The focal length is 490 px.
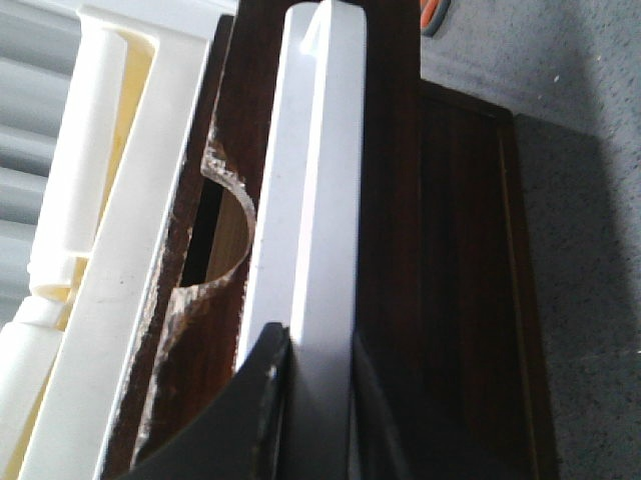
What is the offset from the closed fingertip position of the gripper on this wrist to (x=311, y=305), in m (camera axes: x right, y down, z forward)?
(-0.002, -0.015, -0.011)

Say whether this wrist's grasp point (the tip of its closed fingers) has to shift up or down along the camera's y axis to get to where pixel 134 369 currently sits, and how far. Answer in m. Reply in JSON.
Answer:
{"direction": "down", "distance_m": 0.028}

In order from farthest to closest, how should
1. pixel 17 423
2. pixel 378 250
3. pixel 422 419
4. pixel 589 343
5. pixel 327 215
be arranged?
pixel 589 343 > pixel 17 423 > pixel 378 250 > pixel 327 215 > pixel 422 419

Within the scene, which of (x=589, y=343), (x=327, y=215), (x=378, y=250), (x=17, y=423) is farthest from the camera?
(x=589, y=343)

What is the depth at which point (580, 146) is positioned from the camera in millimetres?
287

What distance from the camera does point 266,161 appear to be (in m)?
0.15

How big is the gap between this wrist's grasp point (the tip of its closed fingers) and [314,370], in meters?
0.02

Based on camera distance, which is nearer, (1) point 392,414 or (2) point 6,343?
(1) point 392,414

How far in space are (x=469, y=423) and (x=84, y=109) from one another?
0.805 ft

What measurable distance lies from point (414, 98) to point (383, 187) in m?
0.05

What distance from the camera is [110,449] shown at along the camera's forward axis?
0.635 ft

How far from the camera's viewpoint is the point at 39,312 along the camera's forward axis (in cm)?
21.1

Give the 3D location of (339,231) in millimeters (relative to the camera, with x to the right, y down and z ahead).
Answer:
(4, 3, 116)

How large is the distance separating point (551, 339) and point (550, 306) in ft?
0.06

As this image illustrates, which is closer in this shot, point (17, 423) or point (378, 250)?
point (378, 250)

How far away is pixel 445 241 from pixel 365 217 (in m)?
0.12

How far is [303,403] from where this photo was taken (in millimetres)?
96

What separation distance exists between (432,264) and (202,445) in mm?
215

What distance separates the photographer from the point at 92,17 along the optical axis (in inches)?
11.01

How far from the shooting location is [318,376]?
99 millimetres

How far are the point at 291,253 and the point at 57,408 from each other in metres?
0.13

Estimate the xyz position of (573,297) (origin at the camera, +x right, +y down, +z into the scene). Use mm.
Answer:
(135, 42, 267)

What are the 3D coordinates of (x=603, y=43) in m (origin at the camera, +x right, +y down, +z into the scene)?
(0.164, -0.103, 0.289)

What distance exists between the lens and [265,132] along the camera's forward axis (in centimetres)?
17.1

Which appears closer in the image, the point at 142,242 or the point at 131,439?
the point at 131,439

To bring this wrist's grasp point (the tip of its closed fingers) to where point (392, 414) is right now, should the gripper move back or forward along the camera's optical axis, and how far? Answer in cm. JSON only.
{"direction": "back", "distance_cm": 3.9}

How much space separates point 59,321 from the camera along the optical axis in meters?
0.21
